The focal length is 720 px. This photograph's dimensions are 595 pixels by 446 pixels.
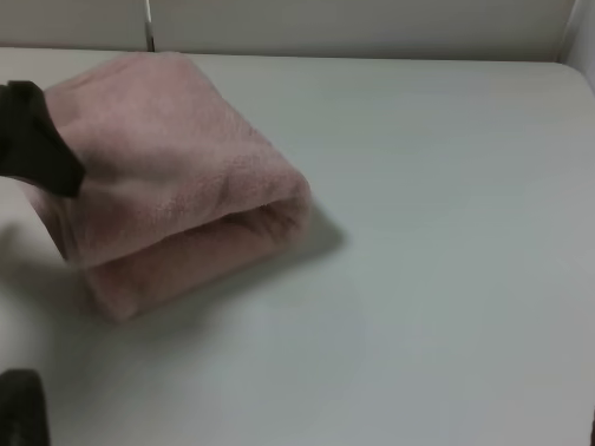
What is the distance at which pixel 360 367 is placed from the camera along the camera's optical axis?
0.44 m

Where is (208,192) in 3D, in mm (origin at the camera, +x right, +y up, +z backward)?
(-54, 18, -439)

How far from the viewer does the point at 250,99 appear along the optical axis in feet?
2.10

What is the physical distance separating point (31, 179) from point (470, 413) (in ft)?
0.92

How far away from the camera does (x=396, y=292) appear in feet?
1.60

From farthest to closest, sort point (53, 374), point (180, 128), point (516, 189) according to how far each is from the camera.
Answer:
point (516, 189) → point (180, 128) → point (53, 374)

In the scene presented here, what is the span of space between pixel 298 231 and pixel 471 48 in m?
0.36

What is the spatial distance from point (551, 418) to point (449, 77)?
1.189 ft

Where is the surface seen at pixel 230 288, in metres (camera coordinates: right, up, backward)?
(-0.045, -0.044, -0.482)

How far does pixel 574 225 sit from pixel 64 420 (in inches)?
15.05

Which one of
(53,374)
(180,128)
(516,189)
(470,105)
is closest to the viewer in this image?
(53,374)

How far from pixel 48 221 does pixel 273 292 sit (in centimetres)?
14.9

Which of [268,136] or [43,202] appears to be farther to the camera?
[268,136]

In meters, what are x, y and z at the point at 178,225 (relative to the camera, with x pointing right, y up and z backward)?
(-0.072, -0.002, -0.436)

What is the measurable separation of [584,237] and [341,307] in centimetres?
19.9

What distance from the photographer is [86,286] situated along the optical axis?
0.48 m

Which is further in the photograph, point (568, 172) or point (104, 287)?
point (568, 172)

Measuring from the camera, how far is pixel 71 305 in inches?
18.31

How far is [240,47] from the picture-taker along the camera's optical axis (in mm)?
719

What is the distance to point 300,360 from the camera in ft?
1.46

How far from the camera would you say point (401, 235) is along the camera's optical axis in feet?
1.73

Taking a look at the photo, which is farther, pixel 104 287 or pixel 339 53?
pixel 339 53

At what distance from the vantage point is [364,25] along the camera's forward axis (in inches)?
28.11
